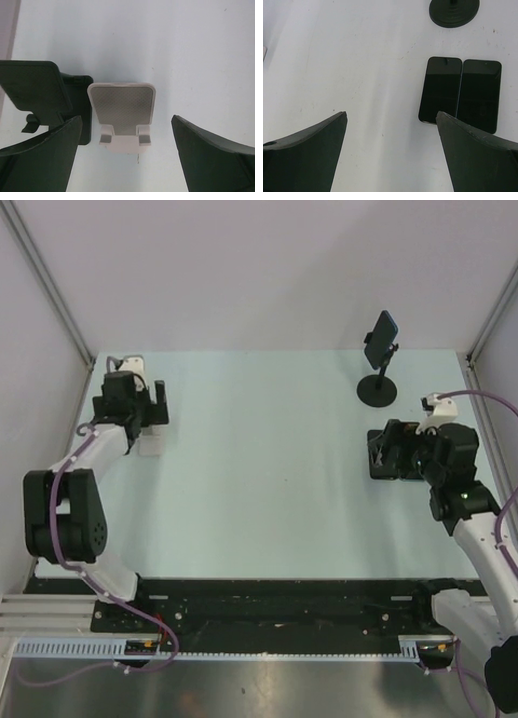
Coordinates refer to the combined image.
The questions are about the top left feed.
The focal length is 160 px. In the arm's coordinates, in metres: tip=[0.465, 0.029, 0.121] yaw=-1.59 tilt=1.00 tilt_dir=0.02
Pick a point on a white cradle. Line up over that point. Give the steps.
White cradle: at (121, 116)
Spot straight below the gripper: (128, 115)
Offset right in the image ≈ -0.008 m
Offset up in the image ≈ 0.000 m
Image right, in the arm's axes = (cos(yaw), sin(yaw)) = (cos(-1.59), sin(-1.59)) = (-0.019, -1.000)
Image up, in the arm's axes = (-sin(yaw), cos(yaw)) = (1.000, -0.019)
Move = offset right * image right + offset up * image up = -0.008 * (-0.019, -1.000) + 0.000 * (1.000, -0.019) = (0.000, 0.008) m
New position = tip + move = (0.465, 0.029) + (0.000, 0.008) = (0.465, 0.037) m
Length of the move = sqrt(0.000^2 + 0.008^2) = 0.008 m
Already lined up (within 0.02 m)? 0.008 < 0.02, so yes
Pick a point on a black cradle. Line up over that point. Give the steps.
Black cradle: at (44, 94)
Spot straight below the gripper: (128, 115)
Offset right in the image ≈ -0.092 m
Offset up in the image ≈ 0.023 m
Image right, in the arm's axes = (cos(yaw), sin(yaw)) = (cos(-1.59), sin(-1.59)) = (-0.019, -1.000)
Image up, in the arm's axes = (-sin(yaw), cos(yaw)) = (1.000, -0.019)
Move = offset right * image right + offset up * image up = -0.092 * (-0.019, -1.000) + 0.023 * (1.000, -0.019) = (0.025, 0.092) m
New position = tip + move = (0.465, 0.029) + (0.025, 0.092) = (0.490, 0.121) m
Length of the move = sqrt(0.025^2 + 0.092^2) = 0.095 m
Already lined up (within 0.02 m)? 0.095 >= 0.02, so no
